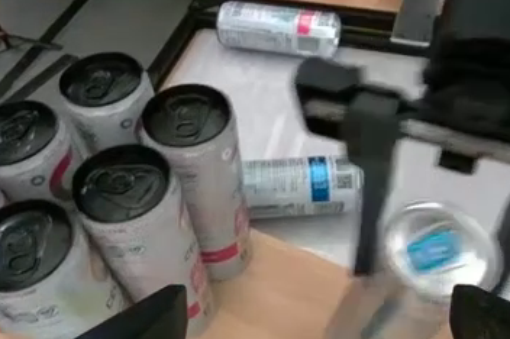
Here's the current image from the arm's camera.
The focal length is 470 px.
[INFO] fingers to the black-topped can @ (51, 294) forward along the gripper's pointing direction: 9.9 cm
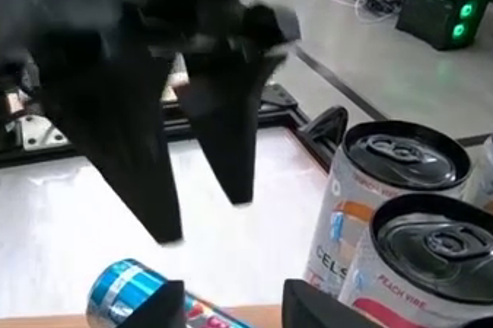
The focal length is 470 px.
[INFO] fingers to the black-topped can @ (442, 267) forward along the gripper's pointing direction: 4.6 cm
